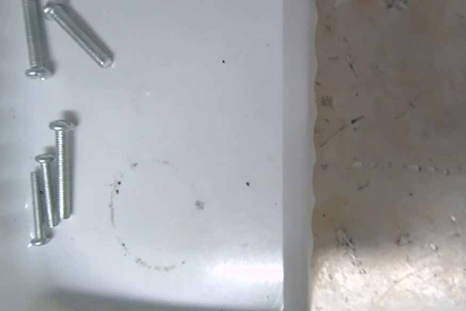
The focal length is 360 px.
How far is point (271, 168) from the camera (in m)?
0.153
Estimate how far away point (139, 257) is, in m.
0.167
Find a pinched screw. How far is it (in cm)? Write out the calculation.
Location: (57, 14)
Opposite edges: (46, 2), (112, 62)
Size in the image = √((112 − 46)² + (62 − 2)²) = 89 px
True size ≈ 3.9 cm
Depth = focal length × true size ÷ size in the image = 360 × 3.9 ÷ 89 = 15.8 cm
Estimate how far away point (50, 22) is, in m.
0.159
